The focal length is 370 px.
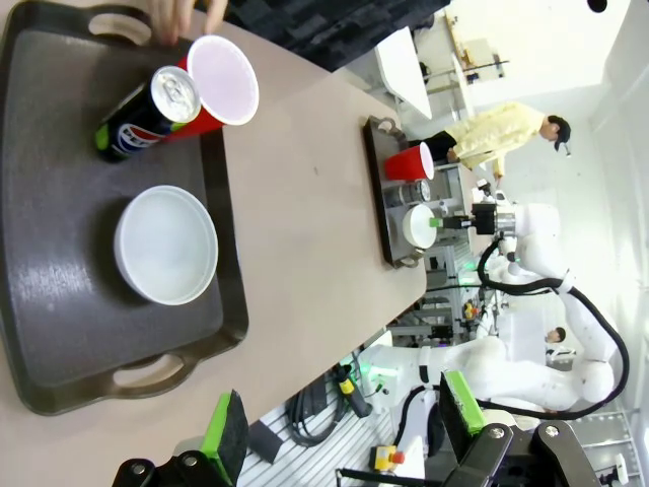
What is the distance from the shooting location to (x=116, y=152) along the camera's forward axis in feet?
1.055

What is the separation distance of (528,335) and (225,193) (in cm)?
235.1

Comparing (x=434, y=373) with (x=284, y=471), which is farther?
(x=434, y=373)

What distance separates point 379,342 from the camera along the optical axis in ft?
3.764

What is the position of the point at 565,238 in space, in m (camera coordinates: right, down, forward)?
(3.152, -0.159, 3.925)

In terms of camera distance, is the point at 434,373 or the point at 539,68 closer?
the point at 434,373

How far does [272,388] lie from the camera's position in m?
0.536

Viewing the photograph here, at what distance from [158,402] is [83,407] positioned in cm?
11.6

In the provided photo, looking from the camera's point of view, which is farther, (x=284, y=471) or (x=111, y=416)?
(x=284, y=471)

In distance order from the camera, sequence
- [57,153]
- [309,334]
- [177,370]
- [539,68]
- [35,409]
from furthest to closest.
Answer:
[539,68], [309,334], [177,370], [57,153], [35,409]

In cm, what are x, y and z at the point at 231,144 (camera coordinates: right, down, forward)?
(-12.4, -15.6, 51.4)

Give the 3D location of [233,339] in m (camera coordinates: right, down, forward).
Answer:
(-0.103, 0.110, 0.443)

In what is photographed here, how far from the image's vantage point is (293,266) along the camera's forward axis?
617 mm

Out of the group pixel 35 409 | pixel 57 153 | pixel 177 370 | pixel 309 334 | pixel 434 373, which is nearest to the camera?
pixel 35 409

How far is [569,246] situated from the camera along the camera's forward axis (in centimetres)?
390.7

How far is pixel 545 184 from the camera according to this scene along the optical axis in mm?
3933

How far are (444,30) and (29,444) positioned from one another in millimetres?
4828

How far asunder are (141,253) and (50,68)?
219 millimetres

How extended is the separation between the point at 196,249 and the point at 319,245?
1.088 feet

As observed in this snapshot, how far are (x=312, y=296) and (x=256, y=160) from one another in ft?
0.850

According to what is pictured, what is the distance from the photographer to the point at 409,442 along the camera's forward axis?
44.37 inches

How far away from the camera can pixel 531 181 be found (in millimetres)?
4019

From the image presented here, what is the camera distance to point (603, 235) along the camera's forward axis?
360.3 cm
